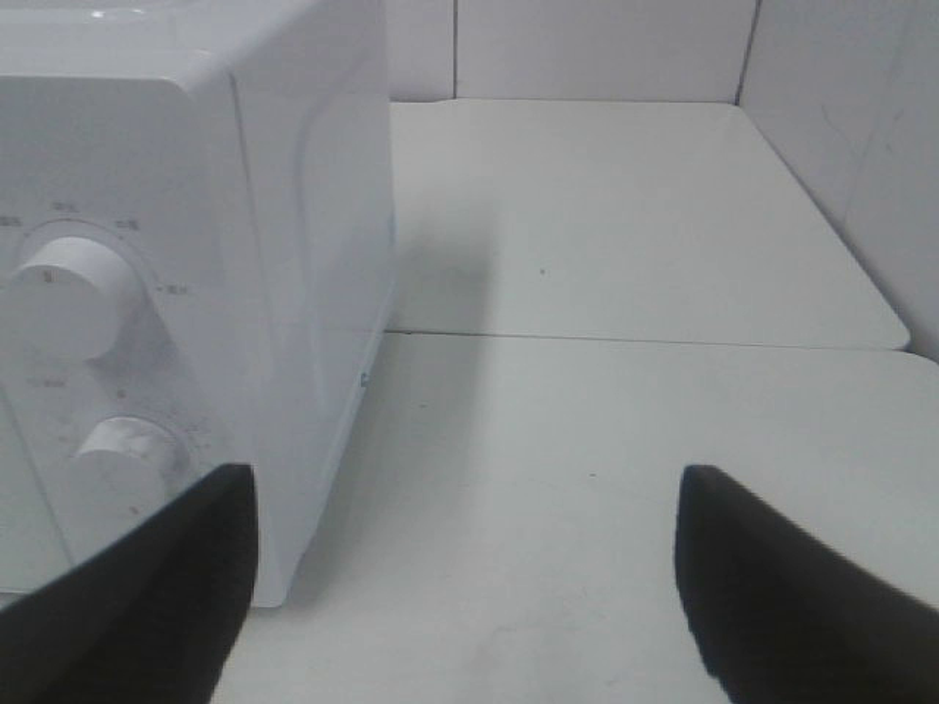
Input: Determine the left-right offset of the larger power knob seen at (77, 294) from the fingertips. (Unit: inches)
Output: left by 4.7
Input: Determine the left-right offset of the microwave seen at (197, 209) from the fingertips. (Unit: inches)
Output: left by 3.2
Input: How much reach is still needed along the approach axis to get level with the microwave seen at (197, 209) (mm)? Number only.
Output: 128
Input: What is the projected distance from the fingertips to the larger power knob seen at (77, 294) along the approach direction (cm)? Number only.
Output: 11.8
